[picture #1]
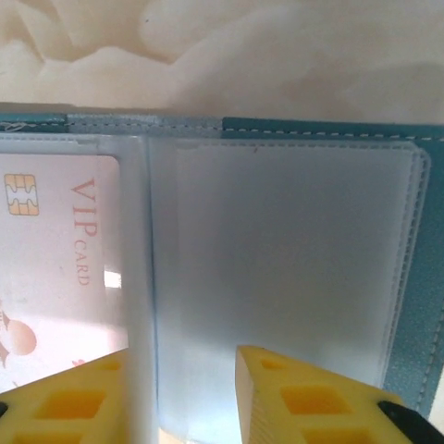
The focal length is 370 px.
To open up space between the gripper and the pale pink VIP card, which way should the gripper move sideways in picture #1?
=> Right
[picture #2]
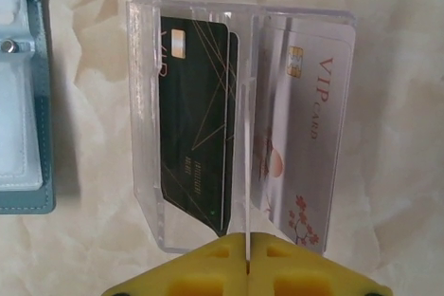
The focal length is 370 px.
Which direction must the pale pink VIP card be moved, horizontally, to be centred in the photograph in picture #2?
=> Left
